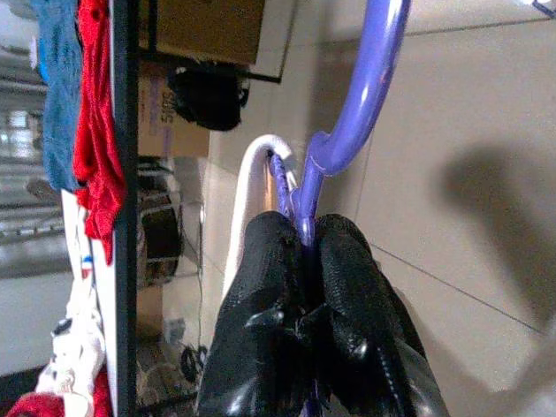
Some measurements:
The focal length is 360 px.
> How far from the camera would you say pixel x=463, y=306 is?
around 0.781 metres
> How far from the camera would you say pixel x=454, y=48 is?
around 0.763 metres
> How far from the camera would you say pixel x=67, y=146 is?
around 0.548 metres
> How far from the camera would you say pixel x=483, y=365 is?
around 0.747 metres
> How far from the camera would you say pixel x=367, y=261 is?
around 0.073 metres
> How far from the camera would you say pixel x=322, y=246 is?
around 0.079 metres
